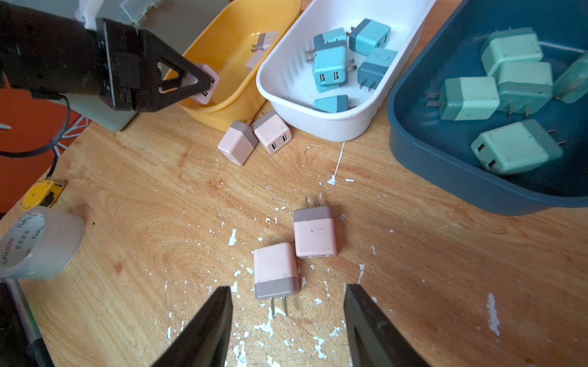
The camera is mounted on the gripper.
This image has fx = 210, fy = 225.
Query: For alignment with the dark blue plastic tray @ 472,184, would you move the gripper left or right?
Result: right
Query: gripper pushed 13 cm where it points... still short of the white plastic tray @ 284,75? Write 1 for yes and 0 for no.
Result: 1
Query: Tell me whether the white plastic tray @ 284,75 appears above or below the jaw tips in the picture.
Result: above
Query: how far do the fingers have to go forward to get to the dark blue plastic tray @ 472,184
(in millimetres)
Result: 88 mm
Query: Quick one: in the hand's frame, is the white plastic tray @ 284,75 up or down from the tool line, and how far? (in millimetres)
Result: 78 mm up
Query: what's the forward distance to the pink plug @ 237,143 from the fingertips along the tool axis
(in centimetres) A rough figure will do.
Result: 20 cm
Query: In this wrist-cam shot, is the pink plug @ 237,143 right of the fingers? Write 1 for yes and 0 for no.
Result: 0
